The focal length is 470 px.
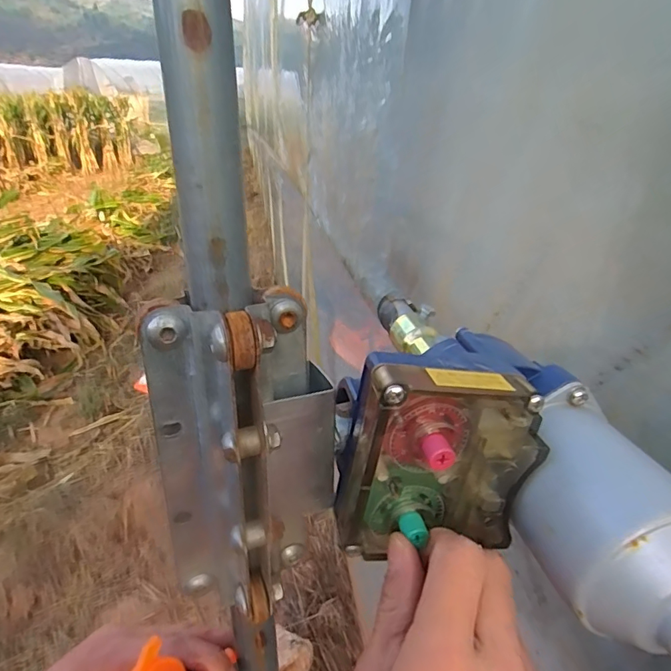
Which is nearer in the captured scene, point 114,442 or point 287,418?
point 287,418

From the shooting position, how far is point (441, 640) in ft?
0.535

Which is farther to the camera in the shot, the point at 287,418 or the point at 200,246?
the point at 287,418

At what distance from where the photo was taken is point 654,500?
0.580ft

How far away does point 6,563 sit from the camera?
169.2cm

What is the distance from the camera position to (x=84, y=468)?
2.216m

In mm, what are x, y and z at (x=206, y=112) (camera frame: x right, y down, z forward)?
(-43, -74, 156)

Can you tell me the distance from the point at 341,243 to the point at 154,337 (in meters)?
0.487

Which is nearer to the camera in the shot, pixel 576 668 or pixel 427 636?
pixel 427 636

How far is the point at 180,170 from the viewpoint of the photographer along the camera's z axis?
0.527 feet

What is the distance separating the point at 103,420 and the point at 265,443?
2.753 meters

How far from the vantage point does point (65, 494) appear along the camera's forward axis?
2127 mm

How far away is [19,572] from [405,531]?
2.001 m

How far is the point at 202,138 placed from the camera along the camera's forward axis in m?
0.158

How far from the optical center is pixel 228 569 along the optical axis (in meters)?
0.240

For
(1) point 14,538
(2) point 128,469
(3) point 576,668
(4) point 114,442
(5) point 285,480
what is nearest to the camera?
(5) point 285,480

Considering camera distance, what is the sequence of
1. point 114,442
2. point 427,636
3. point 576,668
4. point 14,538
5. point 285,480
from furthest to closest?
point 114,442 → point 14,538 → point 576,668 → point 285,480 → point 427,636

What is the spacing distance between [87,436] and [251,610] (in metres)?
2.662

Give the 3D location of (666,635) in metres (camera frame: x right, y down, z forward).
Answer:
(0.115, 0.104, 0.163)

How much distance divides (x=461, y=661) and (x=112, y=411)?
285.1 centimetres

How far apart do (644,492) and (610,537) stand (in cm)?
2.4

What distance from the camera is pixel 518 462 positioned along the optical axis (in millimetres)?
207

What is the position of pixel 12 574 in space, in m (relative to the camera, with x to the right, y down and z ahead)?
(-1.144, 0.845, 1.664)
